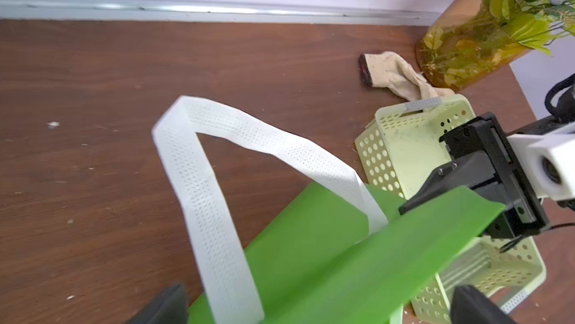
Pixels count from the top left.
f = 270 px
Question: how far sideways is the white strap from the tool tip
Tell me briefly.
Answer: For the white strap: 7.2 cm to the left.

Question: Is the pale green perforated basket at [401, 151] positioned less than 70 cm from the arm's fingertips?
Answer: yes

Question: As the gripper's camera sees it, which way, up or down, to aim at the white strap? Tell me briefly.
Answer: Move up in the image.

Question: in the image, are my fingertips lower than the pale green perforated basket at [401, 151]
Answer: Yes.

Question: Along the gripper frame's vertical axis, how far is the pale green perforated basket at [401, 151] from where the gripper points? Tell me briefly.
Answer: It's 16.7 cm down.

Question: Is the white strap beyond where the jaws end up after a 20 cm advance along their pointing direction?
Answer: no

